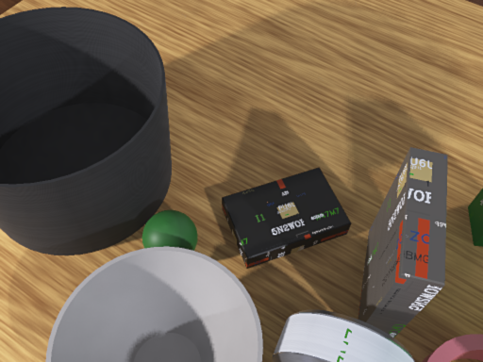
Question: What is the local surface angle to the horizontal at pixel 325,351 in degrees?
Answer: 21°

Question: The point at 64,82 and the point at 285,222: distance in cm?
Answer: 24.2 cm

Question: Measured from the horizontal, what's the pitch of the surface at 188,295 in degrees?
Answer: 57°

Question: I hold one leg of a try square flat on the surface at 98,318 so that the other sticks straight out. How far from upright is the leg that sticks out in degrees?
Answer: 58°

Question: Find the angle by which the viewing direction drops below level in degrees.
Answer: 56°

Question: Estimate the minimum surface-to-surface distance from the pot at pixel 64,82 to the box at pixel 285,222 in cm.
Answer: 5.0 cm

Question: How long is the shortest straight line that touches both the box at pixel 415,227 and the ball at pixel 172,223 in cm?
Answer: 13.2 cm

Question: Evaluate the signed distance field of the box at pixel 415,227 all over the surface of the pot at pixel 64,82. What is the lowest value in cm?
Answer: 16.9 cm

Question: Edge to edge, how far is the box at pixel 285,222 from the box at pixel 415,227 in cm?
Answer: 1.7 cm

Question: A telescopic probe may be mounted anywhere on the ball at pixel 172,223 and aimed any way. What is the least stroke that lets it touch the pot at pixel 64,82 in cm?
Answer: 1.1 cm

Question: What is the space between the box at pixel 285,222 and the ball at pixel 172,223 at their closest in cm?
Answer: 2.9 cm

